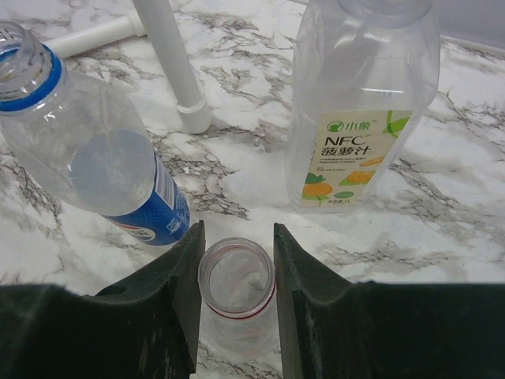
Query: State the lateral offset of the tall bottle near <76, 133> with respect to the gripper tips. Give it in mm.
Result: The arm's lateral step to align the jaws with the tall bottle near <76, 133> is 69 millimeters to the left.
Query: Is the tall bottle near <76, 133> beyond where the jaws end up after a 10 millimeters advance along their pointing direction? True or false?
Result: true
